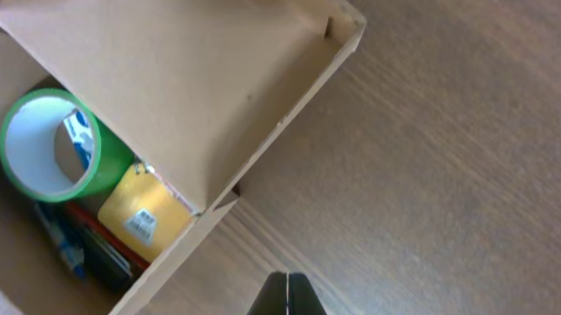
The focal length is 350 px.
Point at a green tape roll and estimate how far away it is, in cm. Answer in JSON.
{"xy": [37, 114], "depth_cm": 29.6}
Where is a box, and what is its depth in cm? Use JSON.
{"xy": [197, 50], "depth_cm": 21.7}
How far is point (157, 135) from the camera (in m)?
0.22
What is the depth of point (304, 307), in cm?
7.2
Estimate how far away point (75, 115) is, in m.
0.31
